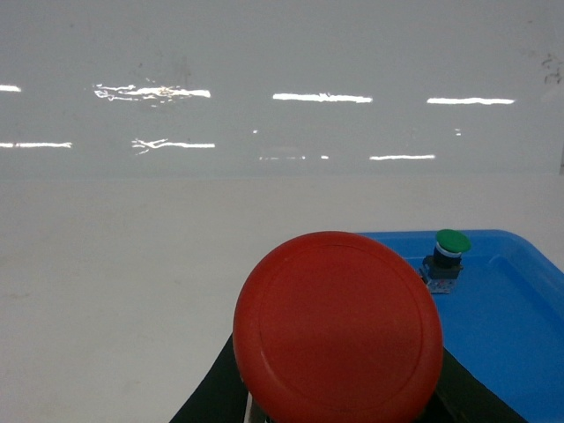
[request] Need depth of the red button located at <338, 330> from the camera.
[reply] ~6.4 cm
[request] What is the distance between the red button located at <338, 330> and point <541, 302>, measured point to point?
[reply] ~48.4 cm
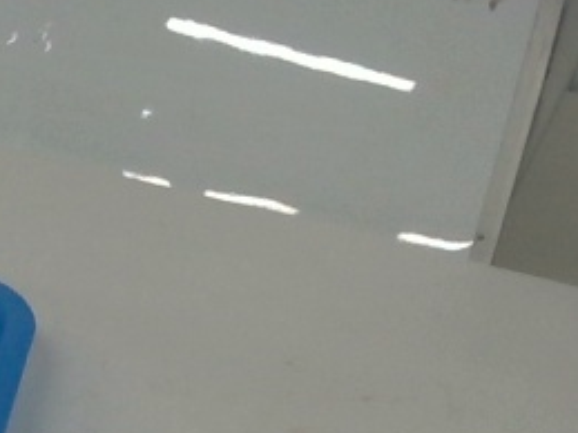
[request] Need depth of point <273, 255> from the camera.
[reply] ~60.7 cm
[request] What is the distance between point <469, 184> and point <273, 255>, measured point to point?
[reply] ~18.9 cm
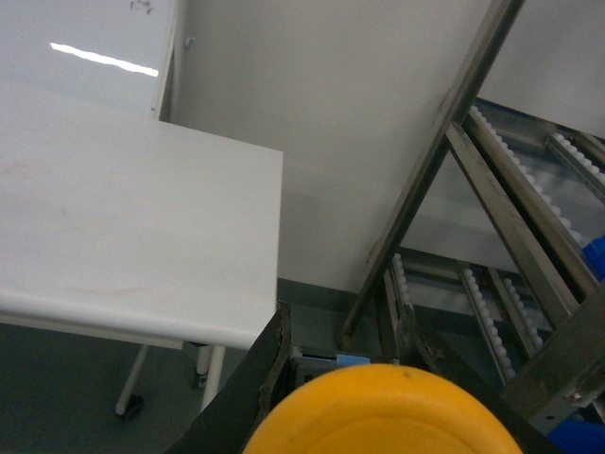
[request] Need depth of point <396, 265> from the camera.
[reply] ~129.7 cm
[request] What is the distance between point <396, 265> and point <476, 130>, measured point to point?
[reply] ~54.2 cm
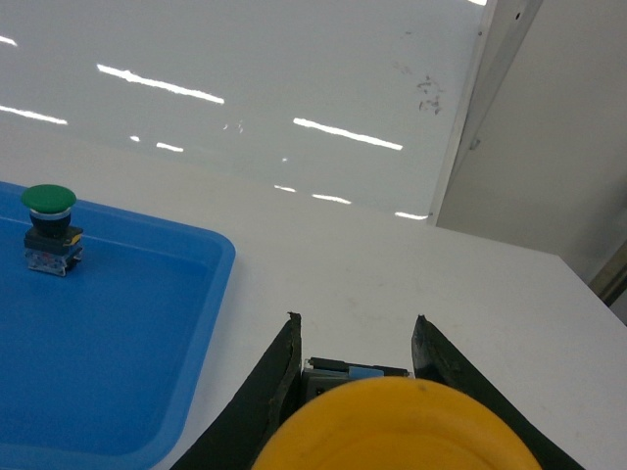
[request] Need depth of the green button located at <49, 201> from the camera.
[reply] ~32.0 cm
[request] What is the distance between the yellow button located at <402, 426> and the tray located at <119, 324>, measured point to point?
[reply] ~33.1 cm
